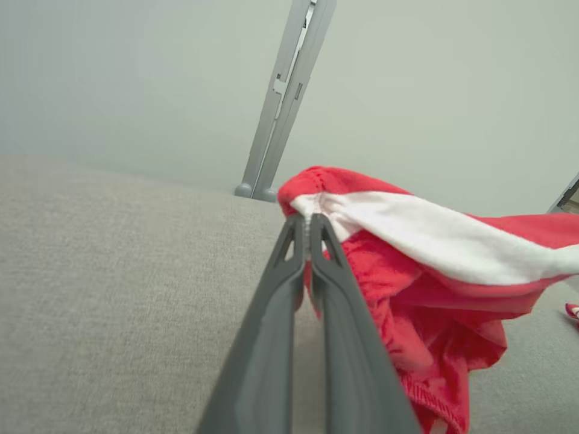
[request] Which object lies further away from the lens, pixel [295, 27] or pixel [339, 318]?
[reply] Pixel [295, 27]
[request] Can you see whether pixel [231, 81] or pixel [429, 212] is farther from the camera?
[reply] Pixel [231, 81]
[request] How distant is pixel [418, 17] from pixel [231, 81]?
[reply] 403 mm
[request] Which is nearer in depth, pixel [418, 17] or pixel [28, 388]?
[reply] Pixel [28, 388]
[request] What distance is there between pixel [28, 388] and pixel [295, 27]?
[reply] 626 mm
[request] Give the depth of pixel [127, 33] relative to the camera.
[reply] 518 mm
